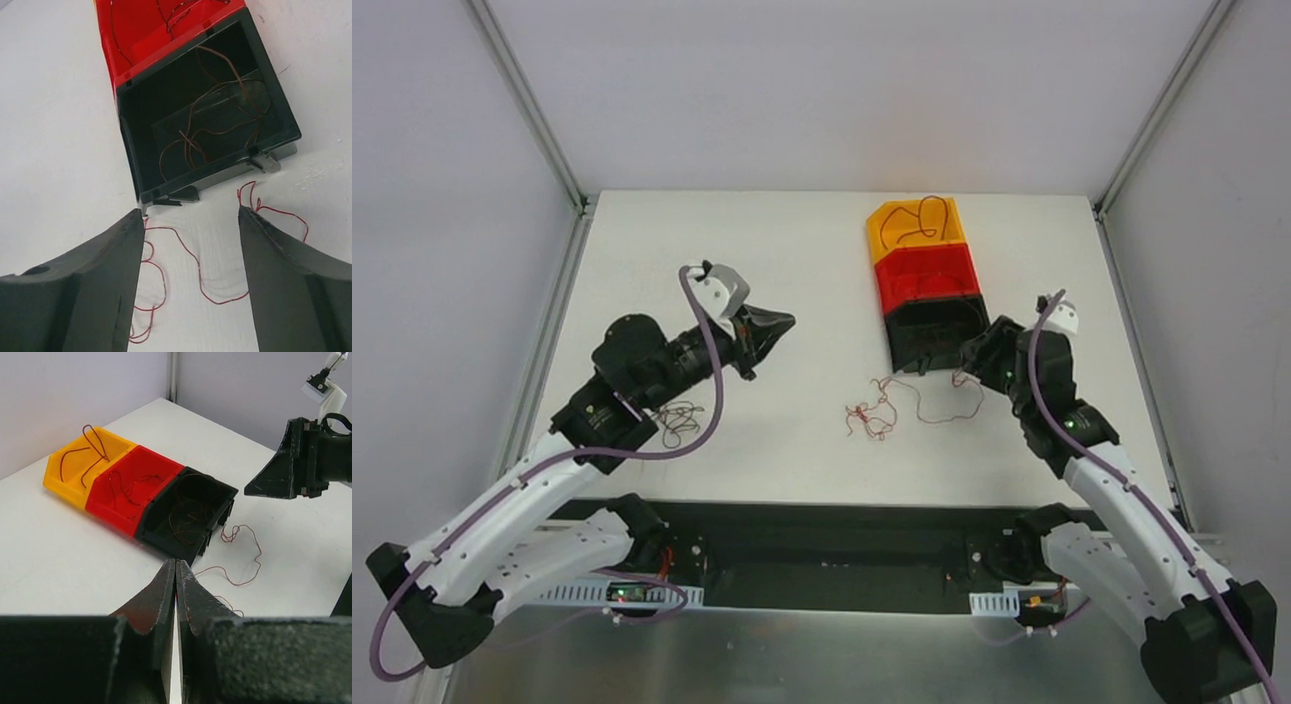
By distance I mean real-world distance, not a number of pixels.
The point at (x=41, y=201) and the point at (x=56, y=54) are 24cm apart.
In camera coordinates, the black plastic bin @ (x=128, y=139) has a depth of 31cm.
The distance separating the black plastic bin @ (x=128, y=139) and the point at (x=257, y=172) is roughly 14cm.
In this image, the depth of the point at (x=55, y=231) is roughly 41cm.
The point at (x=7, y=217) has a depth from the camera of 48cm.
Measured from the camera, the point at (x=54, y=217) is 42cm away.
